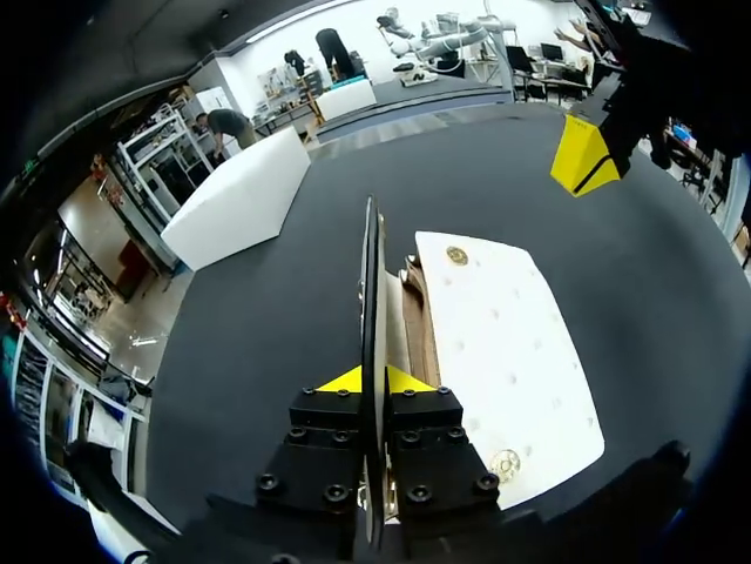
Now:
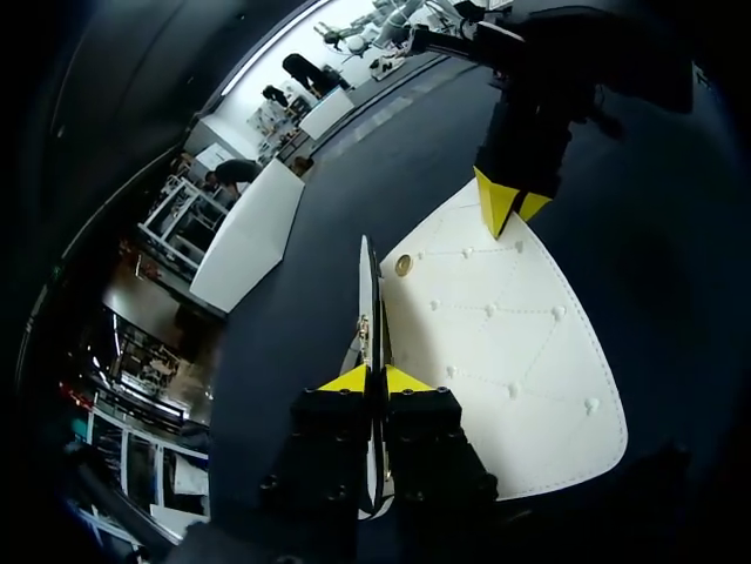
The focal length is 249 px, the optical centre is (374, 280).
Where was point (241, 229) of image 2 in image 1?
[246, 189]
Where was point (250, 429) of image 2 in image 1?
[216, 414]
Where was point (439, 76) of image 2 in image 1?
[478, 110]
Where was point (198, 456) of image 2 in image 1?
[116, 407]
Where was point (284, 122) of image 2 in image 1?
[291, 90]
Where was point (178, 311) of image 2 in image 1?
[126, 246]
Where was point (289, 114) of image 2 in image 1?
[299, 84]
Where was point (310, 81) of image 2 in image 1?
[334, 60]
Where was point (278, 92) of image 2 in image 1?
[299, 59]
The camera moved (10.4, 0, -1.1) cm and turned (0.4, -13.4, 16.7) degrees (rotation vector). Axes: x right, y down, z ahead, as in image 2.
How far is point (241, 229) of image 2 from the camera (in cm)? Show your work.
Same point in image 1: (246, 189)
Lens distortion: too large to triangulate
Depth by eye ≈ 46.9 cm
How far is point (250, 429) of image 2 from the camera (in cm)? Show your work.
Same point in image 1: (216, 414)
Lens distortion: too large to triangulate
Depth by eye ≈ 30.6 cm
